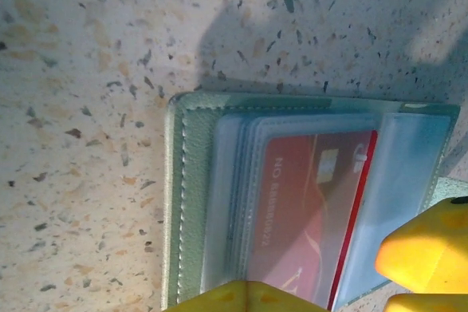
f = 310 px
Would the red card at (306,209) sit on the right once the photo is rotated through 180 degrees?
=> no
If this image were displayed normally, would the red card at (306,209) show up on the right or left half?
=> right
